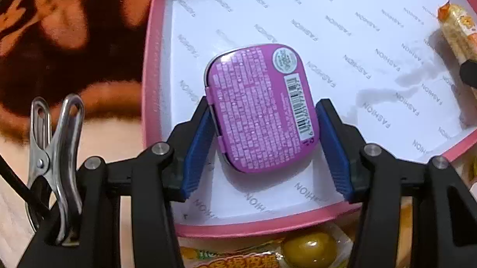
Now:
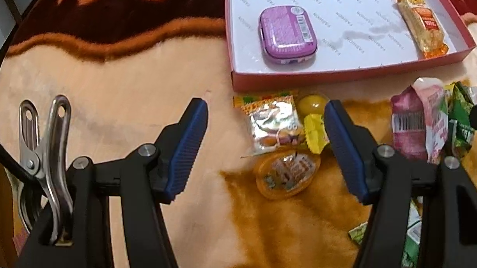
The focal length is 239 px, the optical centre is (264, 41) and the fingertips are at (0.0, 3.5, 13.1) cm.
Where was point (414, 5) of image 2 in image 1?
[469, 30]
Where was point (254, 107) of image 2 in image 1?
out of view
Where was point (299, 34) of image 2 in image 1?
[291, 123]
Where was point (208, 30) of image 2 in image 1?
[135, 107]
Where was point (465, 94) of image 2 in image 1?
out of view
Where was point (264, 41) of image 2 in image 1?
[221, 139]
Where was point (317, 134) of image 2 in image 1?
out of view
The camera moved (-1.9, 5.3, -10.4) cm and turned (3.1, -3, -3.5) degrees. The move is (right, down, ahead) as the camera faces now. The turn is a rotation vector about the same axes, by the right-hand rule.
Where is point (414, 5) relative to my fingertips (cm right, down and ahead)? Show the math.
Match in image 1: (469, 30)
Lens distortion: too large to triangulate
Depth by eye ≈ 23.9 cm
Right of the camera ≈ 17.7 cm
Down from the camera ≈ -4.3 cm
From the fingertips = (right, down, depth) - fingertips = (17.7, -4.3, 23.9) - (0.0, 3.5, 13.1) = (17.7, -7.8, 10.8) cm
Between the fingers? no
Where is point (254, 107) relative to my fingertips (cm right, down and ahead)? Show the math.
Match in image 1: out of view, so can't triangulate
Depth by eye ≈ 16.7 cm
Right of the camera = (x - centre x) · depth / focal length = (254 - 264) · 16.7 / 239 = -0.7 cm
Down from the camera = (y - centre y) · depth / focal length = (107 - 41) · 16.7 / 239 = 4.6 cm
From the fingertips = (right, down, depth) - fingertips = (-0.7, 4.6, 16.7) - (0.0, 3.5, 13.1) = (-0.7, 1.1, 3.6) cm
Between the fingers? no
